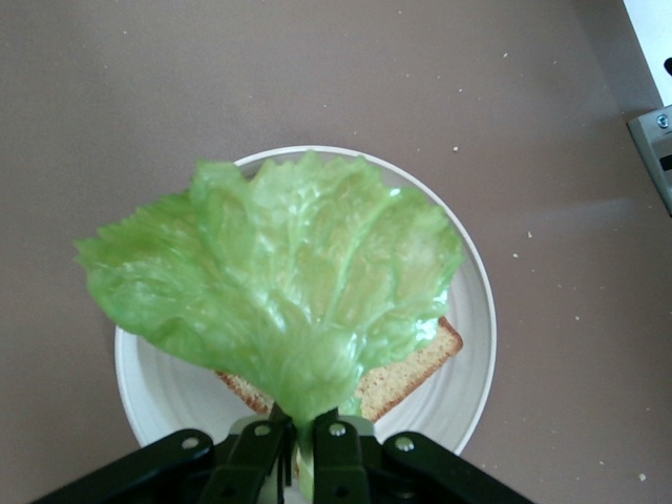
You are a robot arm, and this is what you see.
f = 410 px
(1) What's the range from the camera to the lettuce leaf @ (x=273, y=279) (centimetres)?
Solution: About 12.1 cm.
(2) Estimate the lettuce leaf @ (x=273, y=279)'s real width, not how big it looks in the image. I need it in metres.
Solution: Somewhere near 0.095 m.
